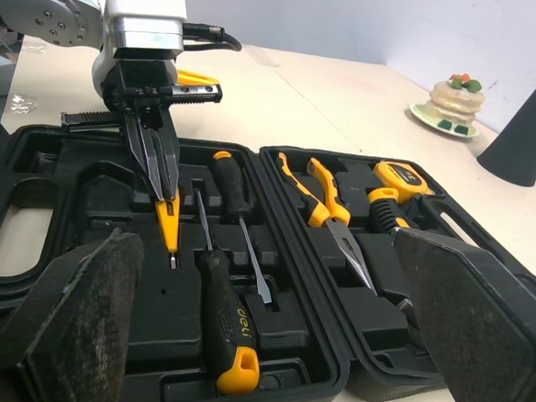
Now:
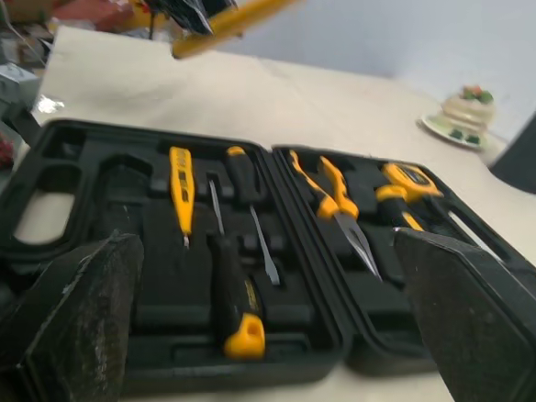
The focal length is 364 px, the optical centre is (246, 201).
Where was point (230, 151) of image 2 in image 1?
[217, 156]
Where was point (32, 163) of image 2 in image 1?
[2, 179]
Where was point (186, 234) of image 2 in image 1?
[173, 253]
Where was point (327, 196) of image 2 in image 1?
[318, 202]
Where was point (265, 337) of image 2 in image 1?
[259, 367]
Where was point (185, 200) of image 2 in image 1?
[171, 213]
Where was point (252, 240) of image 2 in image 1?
[243, 255]
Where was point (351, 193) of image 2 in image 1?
[343, 197]
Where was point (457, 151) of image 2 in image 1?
[446, 143]
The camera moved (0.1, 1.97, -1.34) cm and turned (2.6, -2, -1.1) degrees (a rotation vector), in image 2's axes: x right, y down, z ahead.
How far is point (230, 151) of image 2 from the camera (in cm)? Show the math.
Same point in image 1: (217, 156)
Lens distortion: small
Without the rotation = (217, 156) rotated by (-2.6, 2, 1.1) degrees = (231, 172)
Parallax in y = 172 - 151 = 21 px
Pixels from centre = 172 - 201 = -29 px
Depth = (focal length × move down - pixels from centre × move ahead) / parallax = (364 × 1.97 - (-29) × (-1.34)) / 21 = (717.08 - 38.86) / 21 = 678.22 / 21 = 32.3 cm
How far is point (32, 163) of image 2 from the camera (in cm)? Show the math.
Same point in image 1: (2, 179)
Lens distortion: small
Without the rotation = (2, 179) rotated by (-2.6, 2, 1.1) degrees = (21, 191)
Parallax in y = 191 - 163 = 28 px
Pixels from centre = 191 - 201 = -10 px
Depth = (focal length × move down - pixels from centre × move ahead) / parallax = (364 × 1.97 - (-10) × (-1.34)) / 28 = (717.08 - 13.4) / 28 = 703.68 / 28 = 25.1 cm
